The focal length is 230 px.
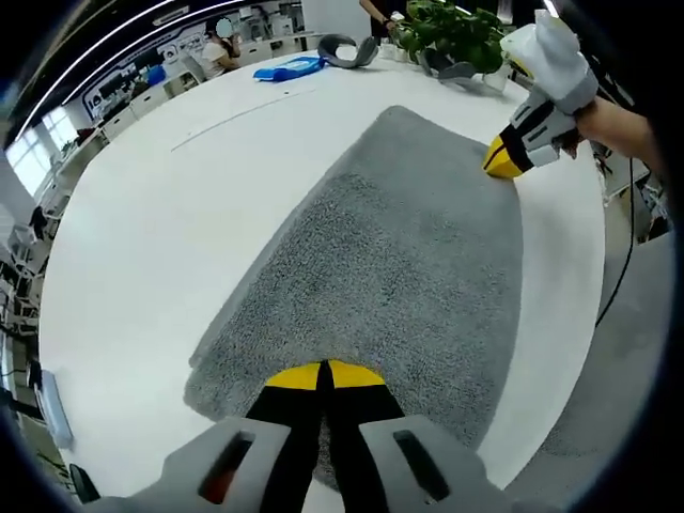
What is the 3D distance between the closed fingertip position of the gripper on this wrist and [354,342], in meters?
0.018

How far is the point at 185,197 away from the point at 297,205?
0.141 metres

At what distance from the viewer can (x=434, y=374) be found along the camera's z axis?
0.102 meters

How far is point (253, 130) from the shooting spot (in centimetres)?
26.7

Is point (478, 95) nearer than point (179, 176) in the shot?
No

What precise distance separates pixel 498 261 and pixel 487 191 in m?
0.074

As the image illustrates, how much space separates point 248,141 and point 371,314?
10.27 inches

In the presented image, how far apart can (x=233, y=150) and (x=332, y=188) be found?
171 millimetres

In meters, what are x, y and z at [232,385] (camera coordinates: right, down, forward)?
(-0.055, 0.069, 0.102)

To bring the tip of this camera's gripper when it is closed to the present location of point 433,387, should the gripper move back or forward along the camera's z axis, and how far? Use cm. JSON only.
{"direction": "back", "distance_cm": 2.6}

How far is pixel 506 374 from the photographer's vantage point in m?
0.099

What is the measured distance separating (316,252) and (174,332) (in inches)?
4.94

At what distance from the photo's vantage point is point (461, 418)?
3.44 inches

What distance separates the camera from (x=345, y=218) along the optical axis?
0.505ft

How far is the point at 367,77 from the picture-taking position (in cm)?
38.7

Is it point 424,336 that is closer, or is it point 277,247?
point 424,336

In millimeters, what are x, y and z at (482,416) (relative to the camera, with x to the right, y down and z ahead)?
(88, 92, 87)

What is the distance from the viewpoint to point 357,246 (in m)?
0.143

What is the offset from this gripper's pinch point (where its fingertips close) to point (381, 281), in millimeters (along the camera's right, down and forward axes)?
(31, -38, 7)

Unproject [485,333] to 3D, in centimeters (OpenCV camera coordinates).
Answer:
(9.4, 4.6, 11.1)

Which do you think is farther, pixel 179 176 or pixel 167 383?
pixel 179 176

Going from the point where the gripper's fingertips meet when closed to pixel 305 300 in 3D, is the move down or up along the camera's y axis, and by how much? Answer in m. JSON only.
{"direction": "up", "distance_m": 0.027}

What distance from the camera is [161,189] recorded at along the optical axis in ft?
0.733

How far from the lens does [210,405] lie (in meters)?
0.097

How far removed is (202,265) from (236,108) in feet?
1.128

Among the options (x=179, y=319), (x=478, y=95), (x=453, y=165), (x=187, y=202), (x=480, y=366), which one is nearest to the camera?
(x=480, y=366)

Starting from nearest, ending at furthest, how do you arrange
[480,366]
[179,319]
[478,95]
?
1. [480,366]
2. [179,319]
3. [478,95]
